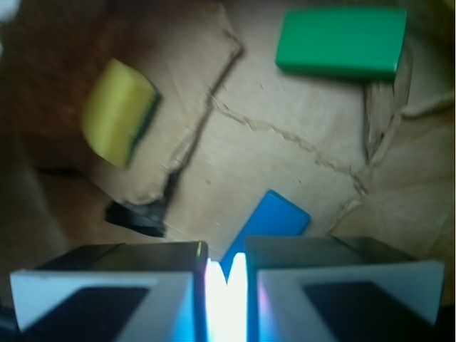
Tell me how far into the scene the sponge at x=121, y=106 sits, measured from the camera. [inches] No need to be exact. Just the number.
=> 6
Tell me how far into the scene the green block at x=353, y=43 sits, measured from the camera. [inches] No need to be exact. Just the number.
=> 4
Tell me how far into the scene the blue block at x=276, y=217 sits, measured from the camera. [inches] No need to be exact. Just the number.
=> 5
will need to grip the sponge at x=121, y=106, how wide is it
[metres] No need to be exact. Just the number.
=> 0.04
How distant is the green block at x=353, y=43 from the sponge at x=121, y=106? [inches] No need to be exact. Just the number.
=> 5
